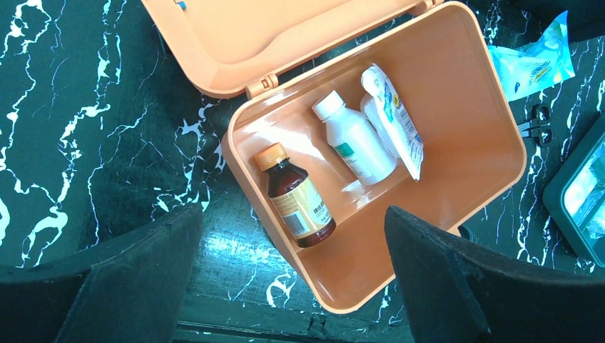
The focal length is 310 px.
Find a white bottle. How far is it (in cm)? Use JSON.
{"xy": [354, 139], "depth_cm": 29.6}
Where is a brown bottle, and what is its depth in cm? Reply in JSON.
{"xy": [295, 196], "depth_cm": 27.8}
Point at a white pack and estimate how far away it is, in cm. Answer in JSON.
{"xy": [383, 108], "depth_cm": 27.9}
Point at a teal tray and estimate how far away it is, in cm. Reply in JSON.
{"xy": [588, 246], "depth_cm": 43.9}
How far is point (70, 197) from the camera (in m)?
0.263
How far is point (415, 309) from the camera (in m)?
0.112
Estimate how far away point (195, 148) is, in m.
0.295
